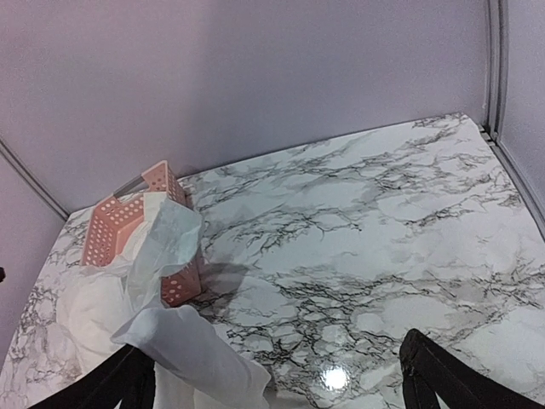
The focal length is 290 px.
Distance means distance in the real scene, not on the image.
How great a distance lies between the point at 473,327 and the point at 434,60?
0.412 meters

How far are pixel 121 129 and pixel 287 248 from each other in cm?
44.3

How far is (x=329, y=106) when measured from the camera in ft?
1.630

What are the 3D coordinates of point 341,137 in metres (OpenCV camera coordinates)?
(0.129, -0.124, 0.532)

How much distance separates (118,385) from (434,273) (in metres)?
0.334

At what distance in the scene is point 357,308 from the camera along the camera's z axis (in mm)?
312

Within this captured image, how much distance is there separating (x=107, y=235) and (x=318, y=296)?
48.0 centimetres

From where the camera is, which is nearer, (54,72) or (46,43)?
(46,43)

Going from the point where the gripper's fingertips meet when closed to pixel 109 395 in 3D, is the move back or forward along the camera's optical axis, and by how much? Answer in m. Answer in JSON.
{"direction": "back", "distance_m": 0.032}

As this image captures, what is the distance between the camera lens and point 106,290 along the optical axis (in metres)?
0.320

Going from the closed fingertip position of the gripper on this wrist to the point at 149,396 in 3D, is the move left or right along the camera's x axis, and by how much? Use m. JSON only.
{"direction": "left", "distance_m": 0.046}

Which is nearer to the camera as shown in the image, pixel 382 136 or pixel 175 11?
pixel 175 11

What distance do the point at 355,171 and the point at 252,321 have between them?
281mm

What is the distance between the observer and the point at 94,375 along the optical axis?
0.061m

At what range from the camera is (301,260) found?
38.7 centimetres

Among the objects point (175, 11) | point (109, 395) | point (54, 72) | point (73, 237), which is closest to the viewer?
point (109, 395)

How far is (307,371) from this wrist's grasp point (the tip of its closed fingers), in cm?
23.3

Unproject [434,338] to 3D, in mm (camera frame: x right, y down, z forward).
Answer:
(170, 143, 252)

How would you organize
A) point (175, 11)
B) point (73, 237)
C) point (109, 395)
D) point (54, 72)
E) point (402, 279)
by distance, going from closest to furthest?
1. point (109, 395)
2. point (402, 279)
3. point (175, 11)
4. point (54, 72)
5. point (73, 237)

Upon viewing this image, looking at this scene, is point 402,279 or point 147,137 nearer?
point 402,279

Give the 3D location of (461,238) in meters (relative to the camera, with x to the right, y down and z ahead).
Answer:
(0.238, 0.044, 0.313)

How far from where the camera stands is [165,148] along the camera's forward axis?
0.594m

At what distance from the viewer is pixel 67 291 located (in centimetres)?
34.9

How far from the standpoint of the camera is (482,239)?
299 mm

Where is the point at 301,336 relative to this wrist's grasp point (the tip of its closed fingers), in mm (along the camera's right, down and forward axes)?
(31, 103, 220)

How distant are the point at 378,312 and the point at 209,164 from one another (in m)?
0.461

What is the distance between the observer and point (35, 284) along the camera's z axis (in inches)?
24.10
